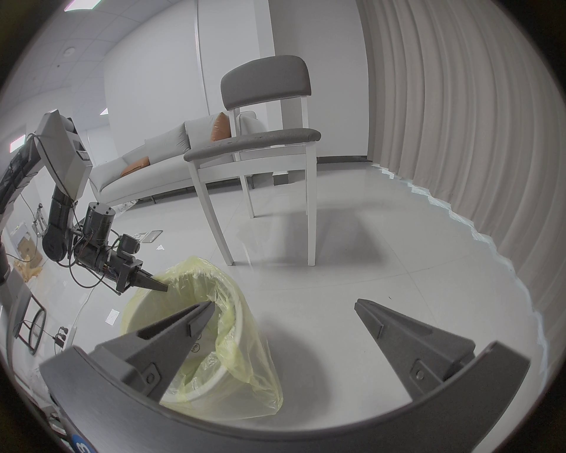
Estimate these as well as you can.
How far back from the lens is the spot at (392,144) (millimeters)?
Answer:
1258 mm.
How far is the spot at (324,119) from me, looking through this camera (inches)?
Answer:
Close to 64.4 in.
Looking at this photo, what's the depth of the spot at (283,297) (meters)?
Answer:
Depth: 0.467 m.
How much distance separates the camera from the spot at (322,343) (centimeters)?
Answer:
The camera is 33.4 cm from the spot at (322,343).
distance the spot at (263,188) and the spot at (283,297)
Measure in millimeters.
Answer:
Roughly 1051 mm.
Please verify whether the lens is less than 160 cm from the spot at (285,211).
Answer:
yes
